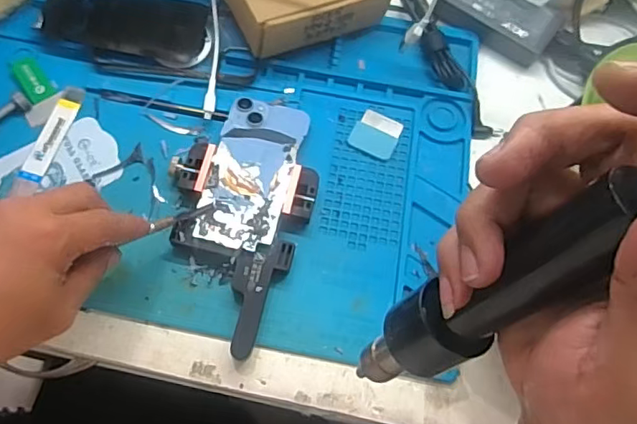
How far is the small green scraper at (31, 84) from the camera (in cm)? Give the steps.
Edges: (16, 59), (46, 100)
Actual size across the line of sight ≈ 4.5 cm
Apparent size = √((46 − 16)² + (100 − 59)²) = 51 px
Focal length ≈ 540 px
Depth = focal length × actual size ÷ apparent size = 540 × 4.5 ÷ 51 = 47.6 cm
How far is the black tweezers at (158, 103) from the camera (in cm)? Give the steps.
Edges: (88, 91), (226, 117)
Actual size across the line of sight ≈ 12.3 cm
Apparent size = √((226 − 88)² + (117 − 91)²) = 140 px
Depth = focal length × actual size ÷ apparent size = 540 × 12.3 ÷ 140 = 47.4 cm
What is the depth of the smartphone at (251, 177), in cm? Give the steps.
Edges: (269, 102), (228, 253)
Actual size across the line of sight ≈ 12.6 cm
Apparent size = √((269 − 228)² + (253 − 102)²) = 156 px
Depth = focal length × actual size ÷ apparent size = 540 × 12.6 ÷ 156 = 43.6 cm
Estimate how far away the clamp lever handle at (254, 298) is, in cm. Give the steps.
Edges: (257, 251), (235, 362)
Actual size across the line of sight ≈ 8.4 cm
Apparent size = √((257 − 235)² + (362 − 251)²) = 113 px
Depth = focal length × actual size ÷ apparent size = 540 × 8.4 ÷ 113 = 40.1 cm
